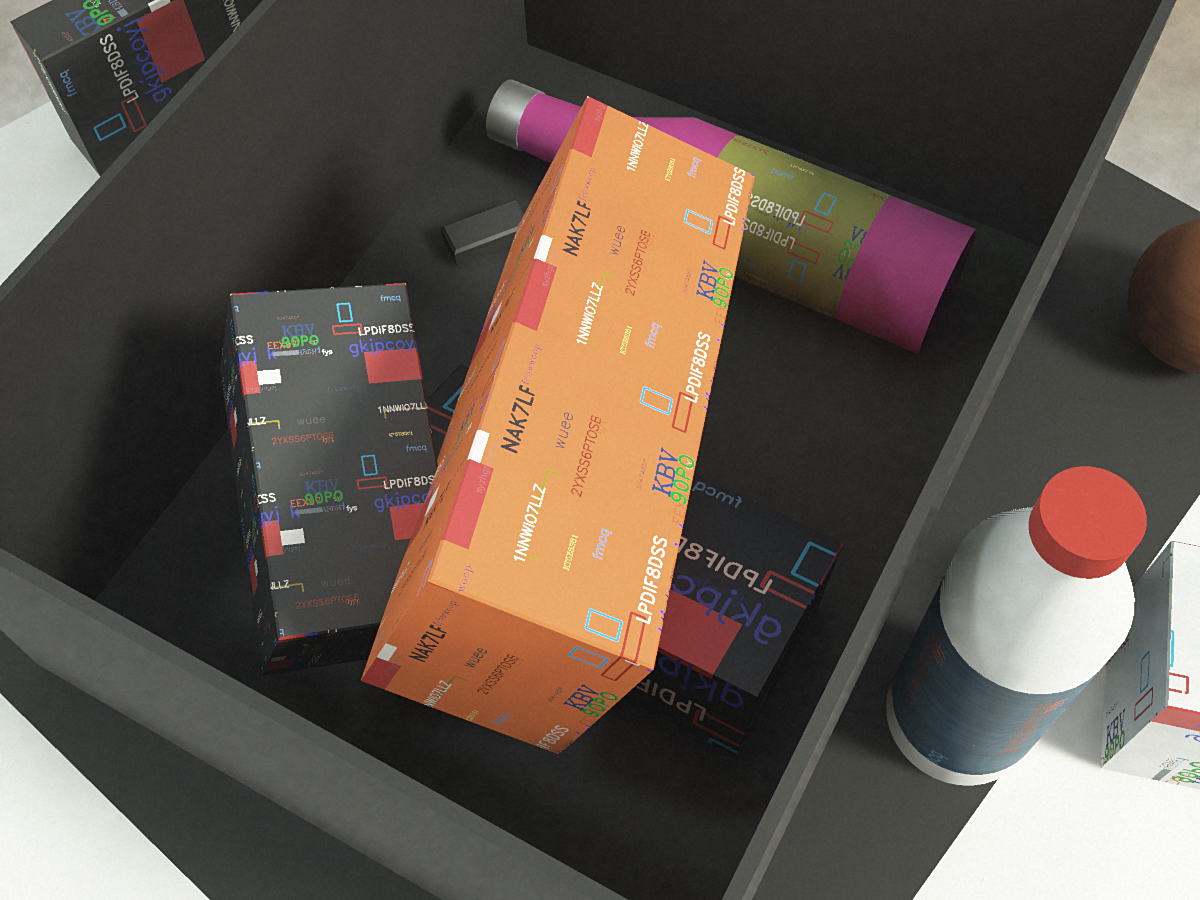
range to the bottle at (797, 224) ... 60 cm
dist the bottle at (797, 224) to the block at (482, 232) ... 15 cm
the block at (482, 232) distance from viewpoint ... 66 cm
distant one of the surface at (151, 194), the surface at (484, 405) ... The surface at (151, 194)
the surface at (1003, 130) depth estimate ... 61 cm
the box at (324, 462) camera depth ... 46 cm
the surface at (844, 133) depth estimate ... 67 cm
